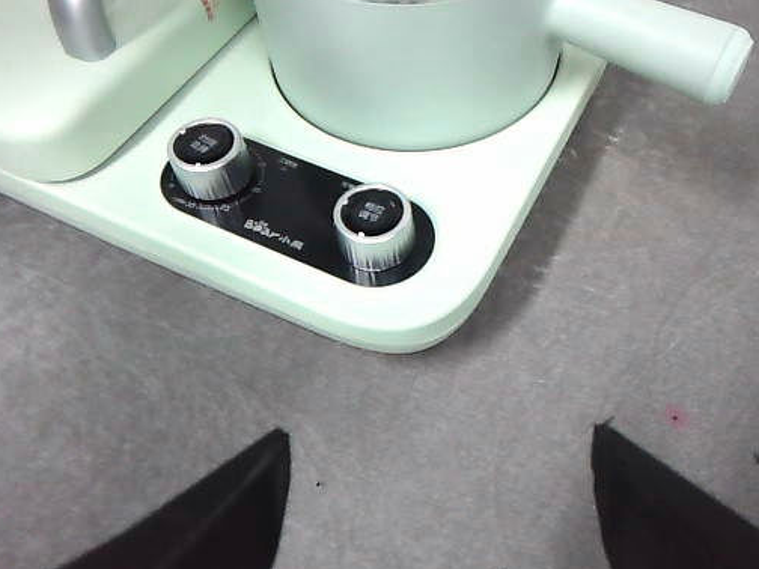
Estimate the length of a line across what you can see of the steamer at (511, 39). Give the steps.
Actual size ≈ 20.4 cm
Endpoints: (268, 39), (750, 39)
Apparent size = 750 - 268 = 482 px
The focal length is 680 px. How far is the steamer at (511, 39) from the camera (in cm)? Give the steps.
Depth = focal length × actual size / apparent size = 680 × 20.4 / 482 = 28.8 cm
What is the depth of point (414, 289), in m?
0.284
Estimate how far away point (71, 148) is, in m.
0.305
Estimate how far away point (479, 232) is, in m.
0.300
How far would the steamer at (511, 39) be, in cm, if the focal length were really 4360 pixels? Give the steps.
Depth = focal length × actual size / apparent size = 4360 × 20.4 / 482 = 184.5 cm
